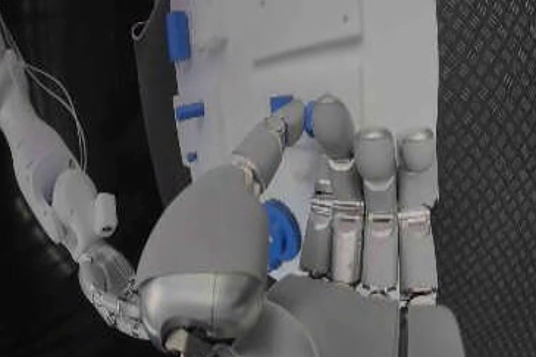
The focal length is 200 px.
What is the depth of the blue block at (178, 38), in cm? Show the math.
True span ≈ 6.2 cm
Edges: (176, 10), (180, 60)
Apparent span = √((180 - 176)² + (60 - 10)²) = 50 px
Distance = focal length · true span / apparent span = 200 · 6.2 / 50 = 24.8 cm
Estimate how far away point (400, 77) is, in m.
0.115
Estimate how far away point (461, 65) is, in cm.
9.3
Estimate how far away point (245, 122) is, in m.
0.212
